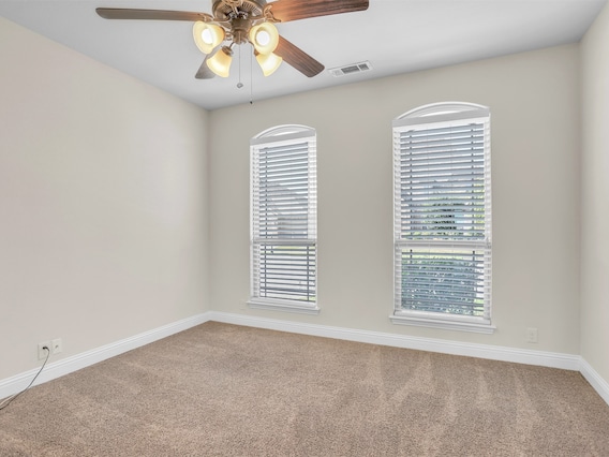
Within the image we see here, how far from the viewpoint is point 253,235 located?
14.0ft

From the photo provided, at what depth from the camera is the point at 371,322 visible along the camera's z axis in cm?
358

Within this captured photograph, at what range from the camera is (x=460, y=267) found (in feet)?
10.6

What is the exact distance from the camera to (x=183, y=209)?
163 inches

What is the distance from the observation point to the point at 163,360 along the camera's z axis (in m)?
3.17

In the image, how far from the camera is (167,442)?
1.96 meters

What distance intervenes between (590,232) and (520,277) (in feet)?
2.06

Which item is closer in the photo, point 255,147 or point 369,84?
point 369,84

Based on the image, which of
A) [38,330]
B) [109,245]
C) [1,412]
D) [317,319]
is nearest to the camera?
[1,412]

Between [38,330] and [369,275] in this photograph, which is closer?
[38,330]

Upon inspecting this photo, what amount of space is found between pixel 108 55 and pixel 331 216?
100 inches

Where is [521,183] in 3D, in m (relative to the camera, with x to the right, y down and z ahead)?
(1.89, -0.39, 2.99)

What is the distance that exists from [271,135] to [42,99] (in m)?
2.19

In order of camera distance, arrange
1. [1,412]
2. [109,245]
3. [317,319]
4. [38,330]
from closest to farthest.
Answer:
[1,412], [38,330], [109,245], [317,319]

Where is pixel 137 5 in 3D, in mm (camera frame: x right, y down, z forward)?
(-1138, -1519, 2366)

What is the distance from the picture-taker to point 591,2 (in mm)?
2312

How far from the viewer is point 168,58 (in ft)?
10.1

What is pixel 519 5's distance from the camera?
2361 mm

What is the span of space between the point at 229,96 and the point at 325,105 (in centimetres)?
112

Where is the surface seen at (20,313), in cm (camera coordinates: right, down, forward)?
(-213, 64, 261)

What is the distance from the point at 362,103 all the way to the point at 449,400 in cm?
281

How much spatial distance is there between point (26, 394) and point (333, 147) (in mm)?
3377

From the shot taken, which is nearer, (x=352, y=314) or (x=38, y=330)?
(x=38, y=330)
